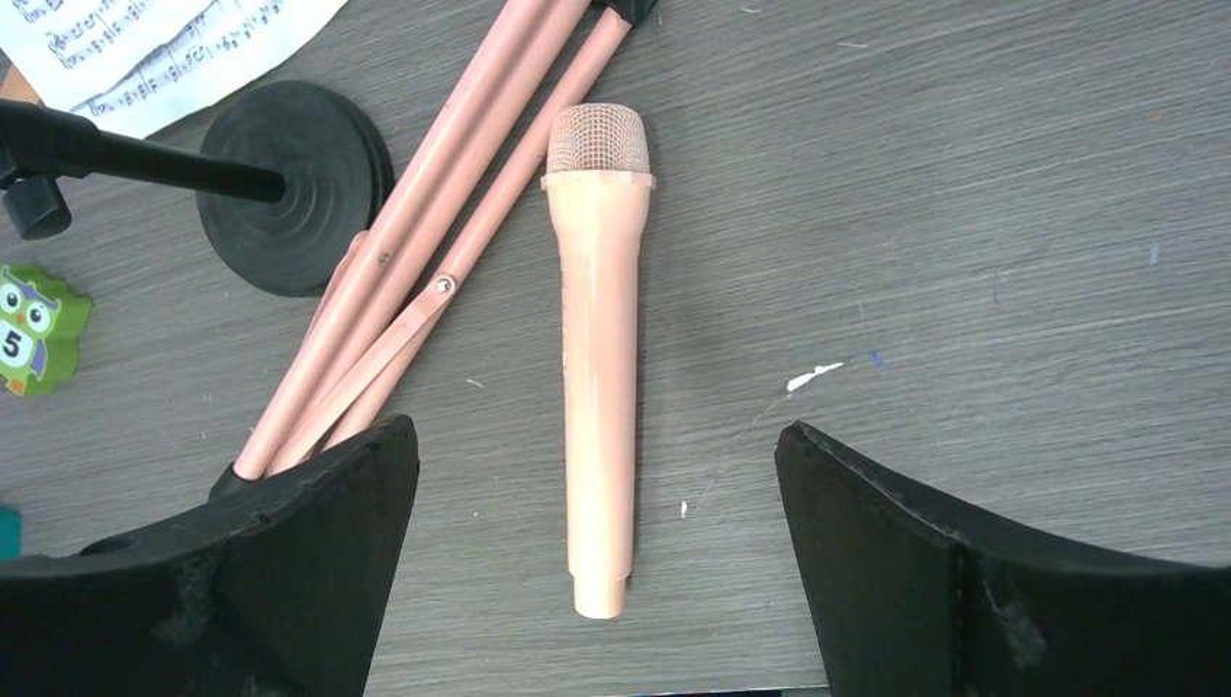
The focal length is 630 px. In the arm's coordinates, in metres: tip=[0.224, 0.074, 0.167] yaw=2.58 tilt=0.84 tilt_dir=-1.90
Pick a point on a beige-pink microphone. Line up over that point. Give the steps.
Beige-pink microphone: pixel (595, 182)
Going straight down, the gripper lands at: (679, 372)
Gap right in the image ~ -0.029 m
Gap up in the image ~ 0.081 m
Image right, in the arm's axes = (cos(yaw), sin(yaw)) = (cos(2.58), sin(2.58)) = (-0.846, 0.533)
Image up, in the arm's axes = (-sin(yaw), cos(yaw)) = (-0.533, -0.846)
Move = gap right * image right + gap up * image up = -0.029 * (-0.846, 0.533) + 0.081 * (-0.533, -0.846) = (-0.019, -0.084) m
Goal = tip + move = (0.224, 0.074) + (-0.019, -0.084) = (0.205, -0.010) m
Length of the move = sqrt((-0.019)**2 + (-0.084)**2) = 0.086 m
Already lined up (within 0.02 m)? 0.086 >= 0.02, so no
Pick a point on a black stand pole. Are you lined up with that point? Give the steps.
Black stand pole: pixel (288, 174)
Going straight down, the gripper lands at: (679, 372)
Gap right in the image ~ -0.195 m
Gap up in the image ~ 0.097 m
Image right, in the arm's axes = (cos(yaw), sin(yaw)) = (cos(2.58), sin(2.58)) = (-0.846, 0.533)
Image up, in the arm's axes = (-sin(yaw), cos(yaw)) = (-0.533, -0.846)
Move = gap right * image right + gap up * image up = -0.195 * (-0.846, 0.533) + 0.097 * (-0.533, -0.846) = (0.113, -0.186) m
Goal = tip + move = (0.224, 0.074) + (0.113, -0.186) = (0.337, -0.112) m
Length of the move = sqrt(0.113**2 + (-0.186)**2) = 0.218 m
Lined up (within 0.02 m)? 0.218 >= 0.02, so no
